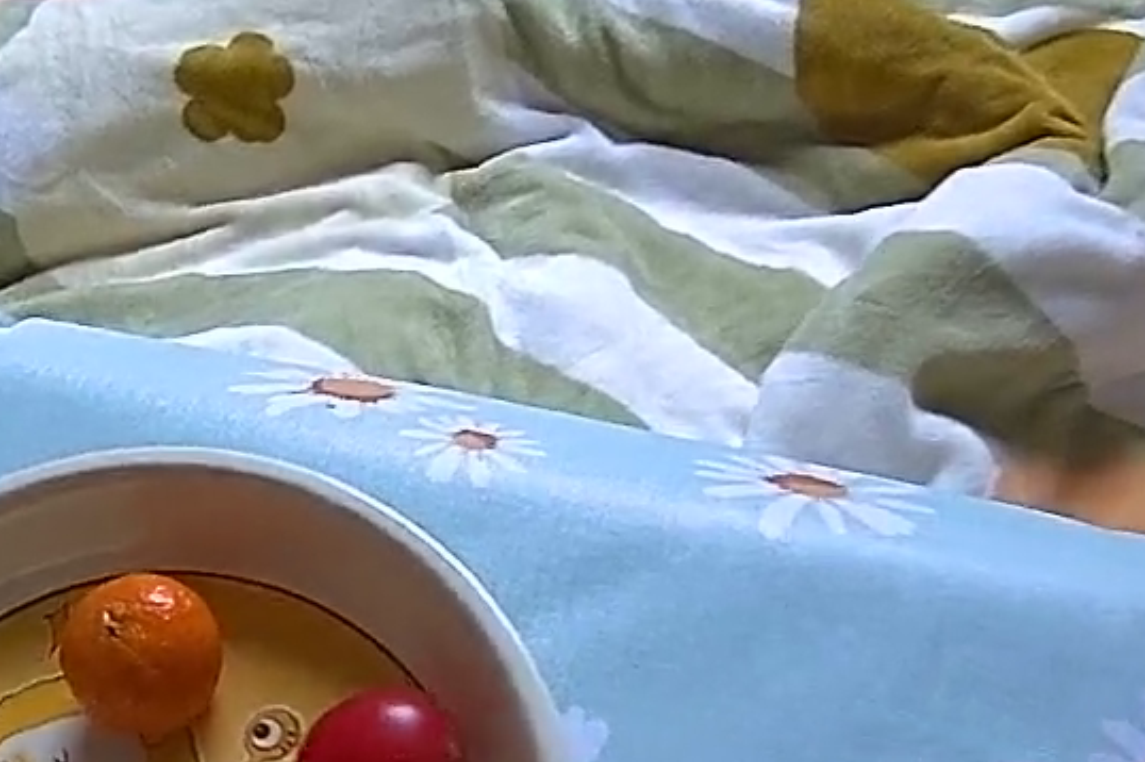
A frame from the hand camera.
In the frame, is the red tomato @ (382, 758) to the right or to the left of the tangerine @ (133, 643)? right
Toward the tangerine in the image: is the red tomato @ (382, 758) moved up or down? up
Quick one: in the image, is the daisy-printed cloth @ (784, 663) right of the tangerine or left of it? right
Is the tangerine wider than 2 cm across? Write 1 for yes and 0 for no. 1
